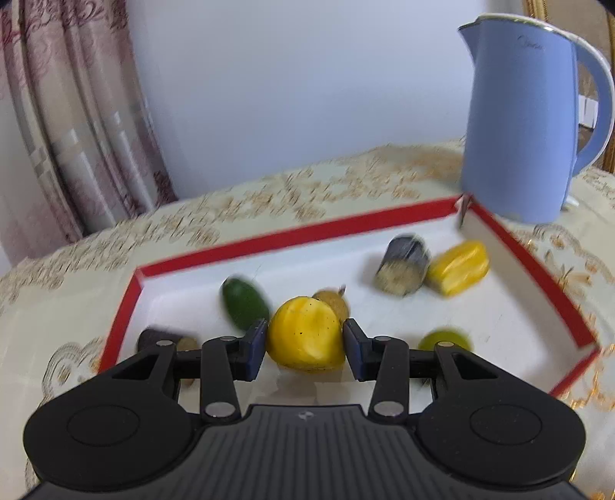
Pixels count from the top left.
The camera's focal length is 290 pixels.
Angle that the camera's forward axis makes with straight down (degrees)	52
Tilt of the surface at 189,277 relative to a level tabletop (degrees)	67
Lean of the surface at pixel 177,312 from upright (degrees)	89
